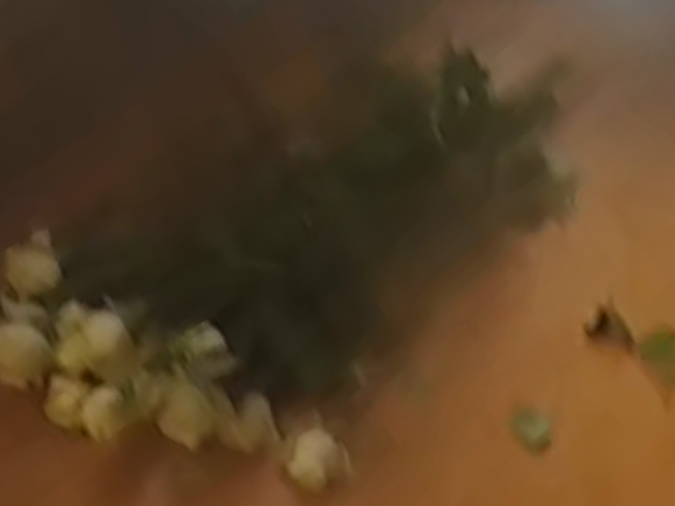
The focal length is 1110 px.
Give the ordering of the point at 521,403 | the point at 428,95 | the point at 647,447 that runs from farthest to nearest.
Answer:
the point at 428,95 > the point at 521,403 > the point at 647,447

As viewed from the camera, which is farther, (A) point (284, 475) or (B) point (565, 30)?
(B) point (565, 30)

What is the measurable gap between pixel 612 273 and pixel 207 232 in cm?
47.6

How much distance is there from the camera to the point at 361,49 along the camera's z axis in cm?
104.4

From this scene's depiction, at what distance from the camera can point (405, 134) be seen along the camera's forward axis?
3.373 feet

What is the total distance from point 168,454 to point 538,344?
1.059ft

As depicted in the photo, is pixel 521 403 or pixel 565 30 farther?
pixel 565 30

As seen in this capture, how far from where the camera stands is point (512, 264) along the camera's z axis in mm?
986

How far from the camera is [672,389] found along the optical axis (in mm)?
864

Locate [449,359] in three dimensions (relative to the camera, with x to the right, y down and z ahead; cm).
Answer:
(9.3, 9.0, 93.8)

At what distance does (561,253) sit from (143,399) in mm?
378

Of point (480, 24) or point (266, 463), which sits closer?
point (266, 463)

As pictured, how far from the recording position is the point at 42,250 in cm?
93.2

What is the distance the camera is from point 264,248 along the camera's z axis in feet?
2.95

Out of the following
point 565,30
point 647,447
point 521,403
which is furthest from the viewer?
point 565,30

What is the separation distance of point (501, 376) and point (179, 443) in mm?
270

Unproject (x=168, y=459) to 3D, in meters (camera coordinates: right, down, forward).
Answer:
(-0.126, 0.154, 0.824)

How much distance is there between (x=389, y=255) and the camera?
1.02 metres

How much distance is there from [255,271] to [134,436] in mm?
164

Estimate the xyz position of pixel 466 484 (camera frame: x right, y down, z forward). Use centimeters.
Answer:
(9.4, 17.1, 82.6)

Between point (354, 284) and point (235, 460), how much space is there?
6.98 inches

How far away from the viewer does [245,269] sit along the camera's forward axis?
896 mm

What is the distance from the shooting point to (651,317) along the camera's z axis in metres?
1.17
